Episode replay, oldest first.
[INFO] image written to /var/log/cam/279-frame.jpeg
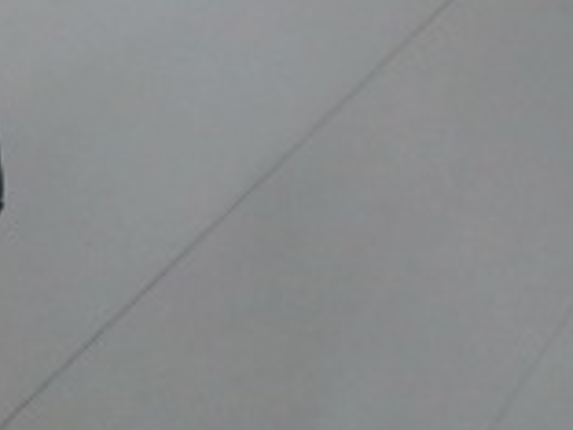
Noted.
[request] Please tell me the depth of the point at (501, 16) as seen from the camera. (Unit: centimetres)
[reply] 28.1cm.
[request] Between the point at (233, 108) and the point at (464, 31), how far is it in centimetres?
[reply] 9.0cm.
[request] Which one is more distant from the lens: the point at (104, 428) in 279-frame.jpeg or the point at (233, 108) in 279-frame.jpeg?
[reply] The point at (233, 108) in 279-frame.jpeg.
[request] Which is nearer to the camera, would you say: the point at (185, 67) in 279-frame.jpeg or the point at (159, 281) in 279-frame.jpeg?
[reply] The point at (159, 281) in 279-frame.jpeg.
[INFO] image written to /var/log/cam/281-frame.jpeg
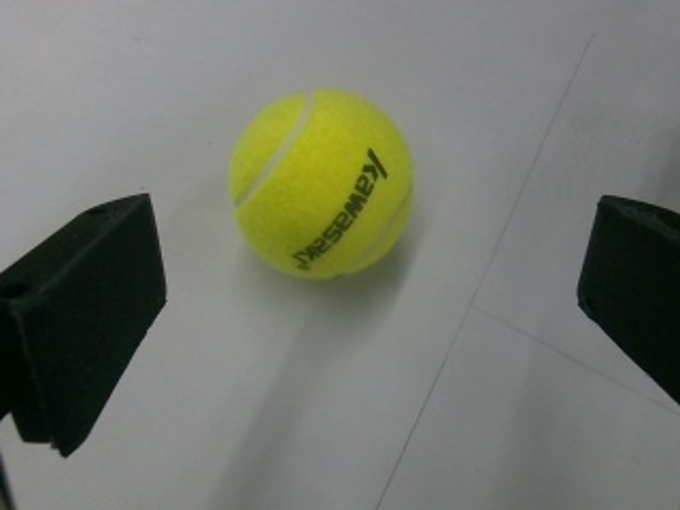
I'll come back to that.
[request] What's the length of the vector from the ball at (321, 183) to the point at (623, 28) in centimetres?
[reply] 24.1cm.
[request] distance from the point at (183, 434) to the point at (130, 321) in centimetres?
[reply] 9.5cm.
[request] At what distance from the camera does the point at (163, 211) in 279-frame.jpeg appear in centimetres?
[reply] 22.8cm.
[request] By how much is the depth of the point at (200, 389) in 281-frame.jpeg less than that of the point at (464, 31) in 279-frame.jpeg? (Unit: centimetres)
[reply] 10.7cm.
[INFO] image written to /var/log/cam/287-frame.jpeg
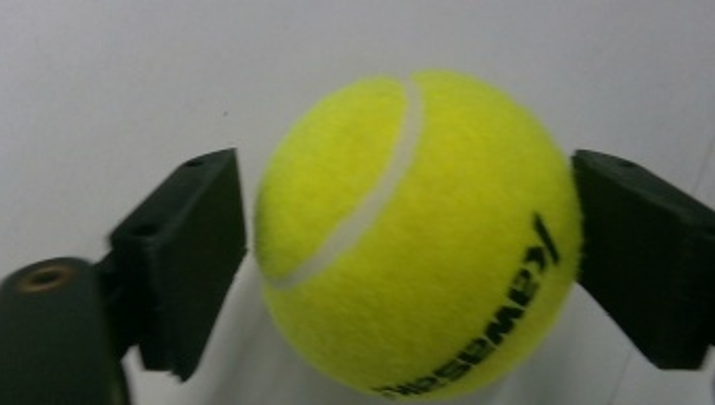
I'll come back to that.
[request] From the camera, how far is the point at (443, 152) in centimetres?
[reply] 7.2cm.
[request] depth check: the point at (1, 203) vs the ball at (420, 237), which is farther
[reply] The point at (1, 203).
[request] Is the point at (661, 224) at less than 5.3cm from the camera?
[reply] No.
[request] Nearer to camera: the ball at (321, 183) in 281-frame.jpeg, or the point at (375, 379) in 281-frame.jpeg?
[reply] The ball at (321, 183) in 281-frame.jpeg.
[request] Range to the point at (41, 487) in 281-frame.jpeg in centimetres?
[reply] 15.1cm.
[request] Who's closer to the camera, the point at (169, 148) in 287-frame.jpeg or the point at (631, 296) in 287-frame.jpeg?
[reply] The point at (631, 296) in 287-frame.jpeg.
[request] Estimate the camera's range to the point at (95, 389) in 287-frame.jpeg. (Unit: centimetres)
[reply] 5.2cm.
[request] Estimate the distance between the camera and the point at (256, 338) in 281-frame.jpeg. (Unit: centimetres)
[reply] 17.8cm.
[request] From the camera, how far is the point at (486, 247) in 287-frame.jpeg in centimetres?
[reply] 6.8cm.
